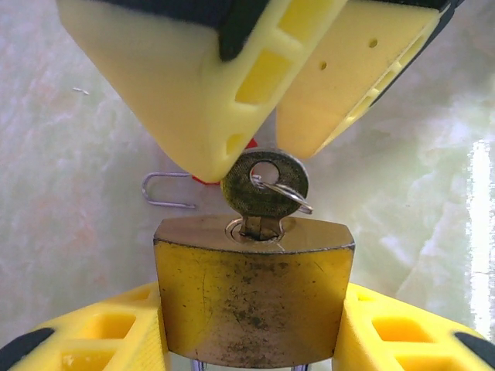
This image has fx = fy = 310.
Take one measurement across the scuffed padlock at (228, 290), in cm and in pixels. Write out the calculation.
True size: about 4.5 cm
Opposite edges: (159, 288), (344, 295)
Size in the image = sqrt((344 - 159)^2 + (295 - 288)^2) = 185 px
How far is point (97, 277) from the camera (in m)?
0.27
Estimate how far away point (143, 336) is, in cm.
6.5
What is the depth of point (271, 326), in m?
0.07
